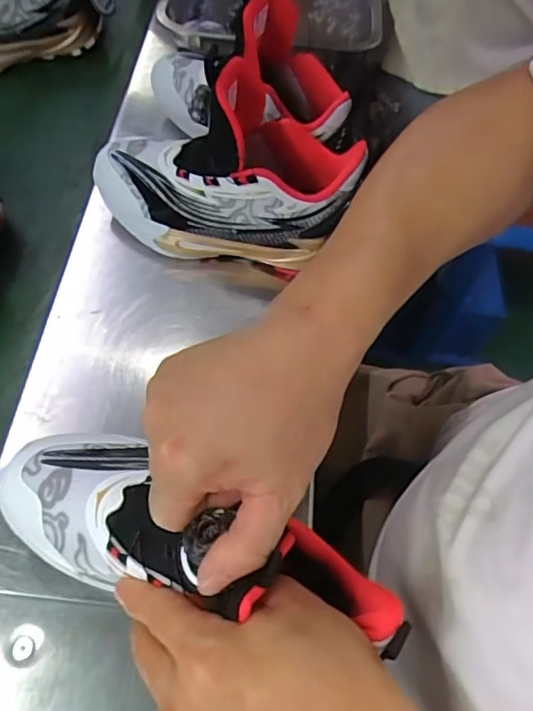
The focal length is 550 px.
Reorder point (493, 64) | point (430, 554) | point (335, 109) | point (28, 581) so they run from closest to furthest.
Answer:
point (430, 554), point (28, 581), point (335, 109), point (493, 64)

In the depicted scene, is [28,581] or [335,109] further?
[335,109]

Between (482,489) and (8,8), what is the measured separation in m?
0.703

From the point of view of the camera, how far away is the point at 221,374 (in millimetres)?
255

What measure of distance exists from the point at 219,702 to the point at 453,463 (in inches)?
8.52

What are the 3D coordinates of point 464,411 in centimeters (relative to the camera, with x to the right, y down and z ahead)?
(17.6, 4.9, 49.2)

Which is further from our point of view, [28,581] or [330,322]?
[28,581]

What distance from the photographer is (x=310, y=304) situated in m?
0.265

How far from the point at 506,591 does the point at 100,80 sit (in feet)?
2.312

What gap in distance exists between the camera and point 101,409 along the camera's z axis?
435mm

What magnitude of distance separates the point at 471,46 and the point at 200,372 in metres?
0.578

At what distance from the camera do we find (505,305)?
103.7cm

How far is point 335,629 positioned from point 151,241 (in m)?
0.347

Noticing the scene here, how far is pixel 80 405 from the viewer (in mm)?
433

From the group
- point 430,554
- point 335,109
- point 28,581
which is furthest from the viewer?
point 335,109

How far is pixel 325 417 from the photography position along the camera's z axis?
257 mm

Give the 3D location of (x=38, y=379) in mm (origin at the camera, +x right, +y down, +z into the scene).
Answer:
(-183, 19, 438)

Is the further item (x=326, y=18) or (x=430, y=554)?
(x=326, y=18)

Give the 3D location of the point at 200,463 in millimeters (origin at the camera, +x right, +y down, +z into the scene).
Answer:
(-29, 46, 238)

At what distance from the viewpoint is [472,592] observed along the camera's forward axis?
11.69 inches

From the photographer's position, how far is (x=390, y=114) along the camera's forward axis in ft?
2.441

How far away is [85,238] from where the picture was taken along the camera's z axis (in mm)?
509

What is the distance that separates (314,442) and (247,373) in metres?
0.044
